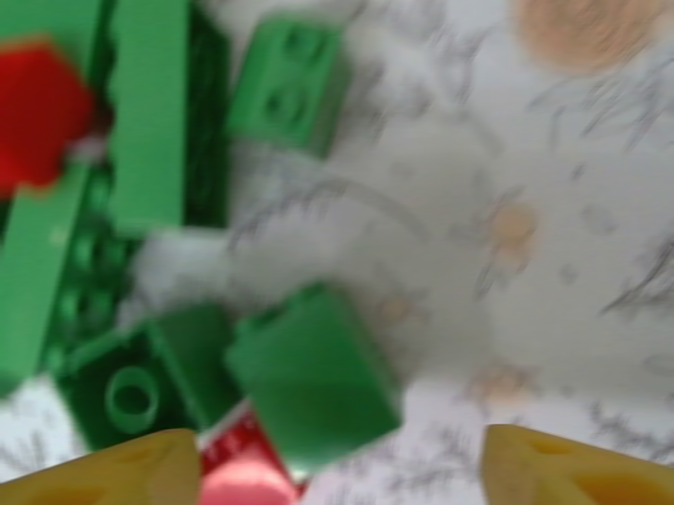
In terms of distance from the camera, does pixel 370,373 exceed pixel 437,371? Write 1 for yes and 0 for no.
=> 0
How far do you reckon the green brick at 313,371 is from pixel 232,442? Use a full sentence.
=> From the green brick at 313,371 to pixel 232,442 it is 1.3 in.
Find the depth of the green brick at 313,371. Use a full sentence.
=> From the viewpoint of this photo, the green brick at 313,371 is 4.7 in away.
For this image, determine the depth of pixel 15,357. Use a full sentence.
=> From the lens, pixel 15,357 is about 5.1 in away.
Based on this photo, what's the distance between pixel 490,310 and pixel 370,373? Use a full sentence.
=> Going straight from pixel 490,310 to pixel 370,373 covers 1.8 in.
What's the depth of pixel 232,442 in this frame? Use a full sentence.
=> From the viewpoint of this photo, pixel 232,442 is 5.1 in away.
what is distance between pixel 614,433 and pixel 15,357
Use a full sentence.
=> Taking depth into account, pixel 614,433 and pixel 15,357 are 6.7 in apart.
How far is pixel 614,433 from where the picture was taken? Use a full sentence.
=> The estimated depth of pixel 614,433 from the camera is 5.5 in.
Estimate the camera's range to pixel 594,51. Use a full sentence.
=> The estimated depth of pixel 594,51 from the camera is 5.5 in.
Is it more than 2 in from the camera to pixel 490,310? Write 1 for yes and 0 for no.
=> 1
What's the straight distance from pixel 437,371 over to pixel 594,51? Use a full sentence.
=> Between pixel 437,371 and pixel 594,51, the distance is 4.0 in.
